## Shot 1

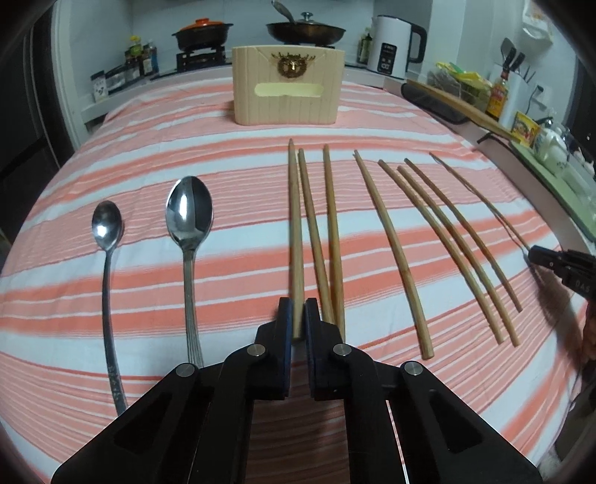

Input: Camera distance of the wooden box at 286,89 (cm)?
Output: about 26.9 centimeters
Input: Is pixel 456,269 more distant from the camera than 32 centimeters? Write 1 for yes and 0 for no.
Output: 0
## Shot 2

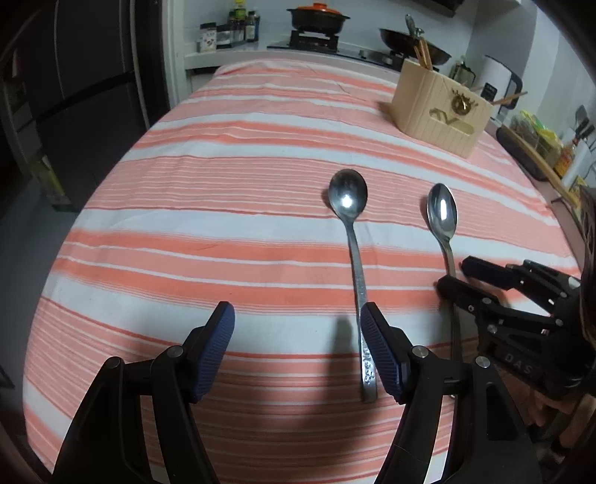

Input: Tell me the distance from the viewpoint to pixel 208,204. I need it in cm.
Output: about 18.0 centimeters
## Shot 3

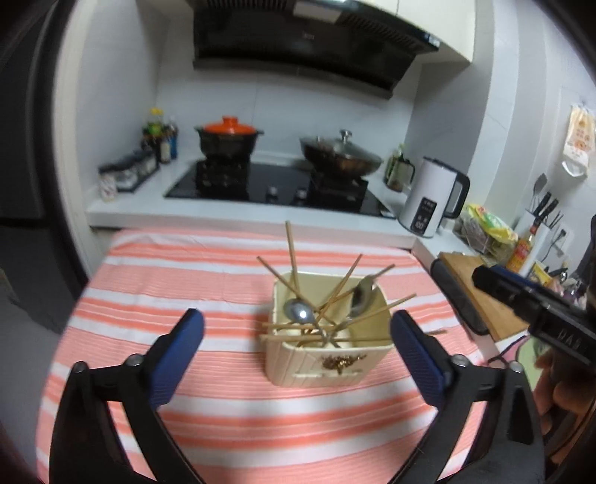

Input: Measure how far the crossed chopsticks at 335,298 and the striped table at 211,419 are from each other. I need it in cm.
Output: about 25.6 centimeters
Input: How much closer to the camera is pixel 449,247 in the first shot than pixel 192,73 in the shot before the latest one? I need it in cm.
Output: 35.4 centimeters
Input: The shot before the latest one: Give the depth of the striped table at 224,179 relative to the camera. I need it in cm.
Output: about 20.2 centimeters
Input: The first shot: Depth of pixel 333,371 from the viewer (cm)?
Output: about 7.0 centimeters
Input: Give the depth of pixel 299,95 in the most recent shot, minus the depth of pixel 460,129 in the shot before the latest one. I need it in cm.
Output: 60.8 centimeters
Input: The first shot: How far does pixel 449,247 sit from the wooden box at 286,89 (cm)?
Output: about 28.3 centimeters
